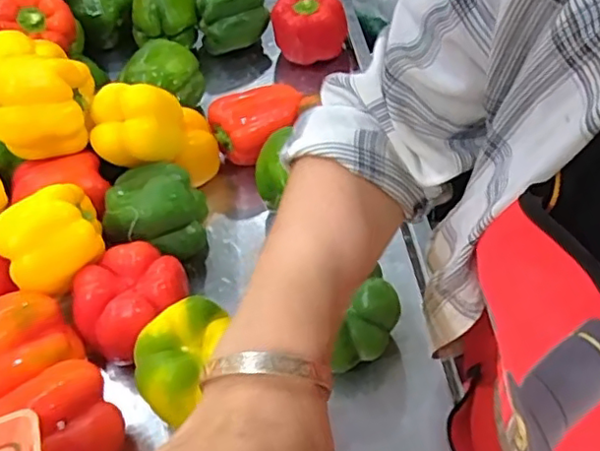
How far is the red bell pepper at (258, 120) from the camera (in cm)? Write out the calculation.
Endpoints: (296, 89), (227, 159)
Real size ≈ 11.4 cm
Size in the image = √((296 − 227)² + (159 − 89)²) = 98 px
Focal length ≈ 600 px
Depth = focal length × real size / size in the image = 600 × 11.4 / 98 = 69.8 cm
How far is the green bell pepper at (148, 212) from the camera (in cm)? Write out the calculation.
Endpoints: (103, 215), (208, 214)
Real size ≈ 10.4 cm
Size in the image = √((208 − 103)² + (215 − 214)²) = 105 px
Depth = focal length × real size / size in the image = 600 × 10.4 / 105 = 59.4 cm
